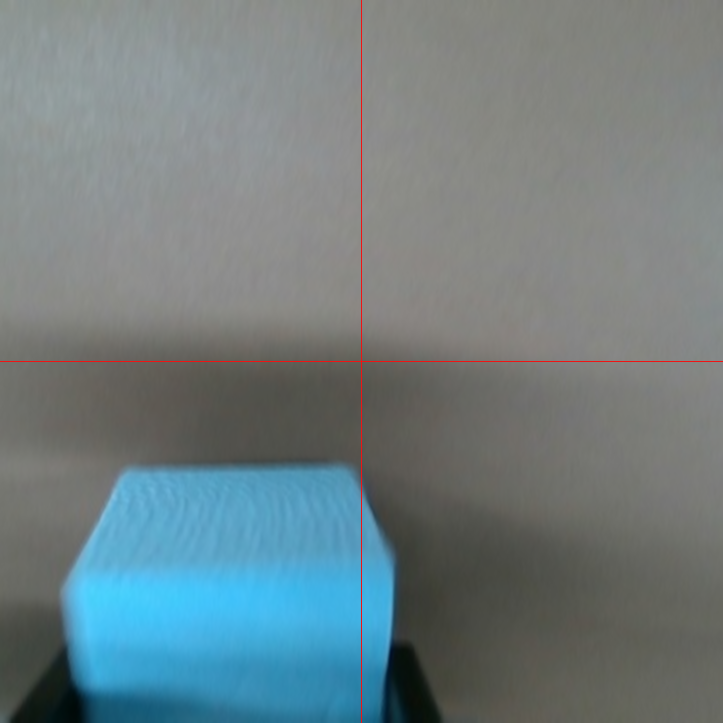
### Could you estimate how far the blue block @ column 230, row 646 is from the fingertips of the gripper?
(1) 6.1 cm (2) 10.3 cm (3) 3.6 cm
3

